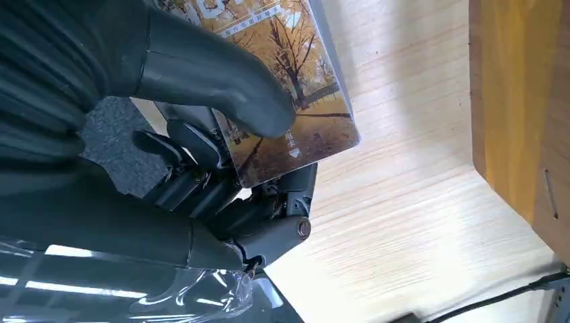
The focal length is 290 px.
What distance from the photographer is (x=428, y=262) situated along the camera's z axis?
29.7 cm

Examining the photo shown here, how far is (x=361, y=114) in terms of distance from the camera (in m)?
0.186

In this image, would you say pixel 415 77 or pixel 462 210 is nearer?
pixel 415 77

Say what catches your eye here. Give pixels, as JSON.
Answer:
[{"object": "card", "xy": [290, 91]}]

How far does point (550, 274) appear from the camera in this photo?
33.3cm

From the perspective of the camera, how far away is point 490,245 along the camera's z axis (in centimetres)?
29.0

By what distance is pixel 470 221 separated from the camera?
0.864ft

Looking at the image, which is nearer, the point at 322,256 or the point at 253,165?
the point at 253,165

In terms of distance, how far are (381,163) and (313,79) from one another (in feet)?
0.371

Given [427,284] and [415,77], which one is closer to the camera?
[415,77]

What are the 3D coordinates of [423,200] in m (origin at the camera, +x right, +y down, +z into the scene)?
(0.114, 0.030, 0.240)

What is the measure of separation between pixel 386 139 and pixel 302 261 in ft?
0.469

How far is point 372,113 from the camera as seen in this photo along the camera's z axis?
186 millimetres

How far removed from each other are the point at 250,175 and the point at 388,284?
0.847 feet

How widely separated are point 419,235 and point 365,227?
57 mm

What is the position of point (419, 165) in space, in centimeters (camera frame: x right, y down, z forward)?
(10.0, 0.1, 21.6)

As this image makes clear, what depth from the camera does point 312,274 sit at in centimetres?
29.0

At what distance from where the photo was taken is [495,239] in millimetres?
285
